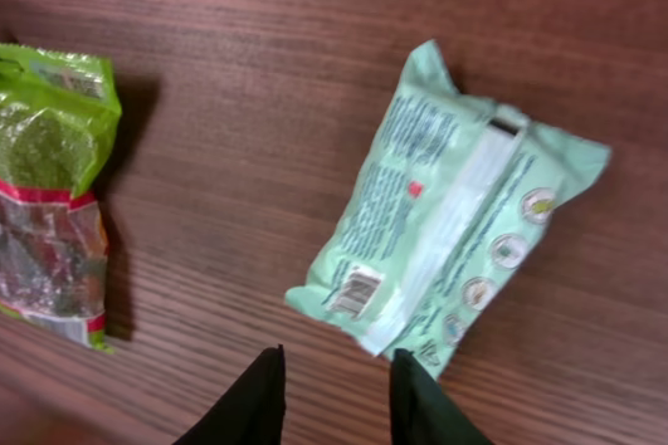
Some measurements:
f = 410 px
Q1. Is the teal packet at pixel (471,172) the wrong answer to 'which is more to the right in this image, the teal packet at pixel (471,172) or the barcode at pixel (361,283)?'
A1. No.

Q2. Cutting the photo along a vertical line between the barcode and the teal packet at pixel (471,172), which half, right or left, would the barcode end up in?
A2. Left.

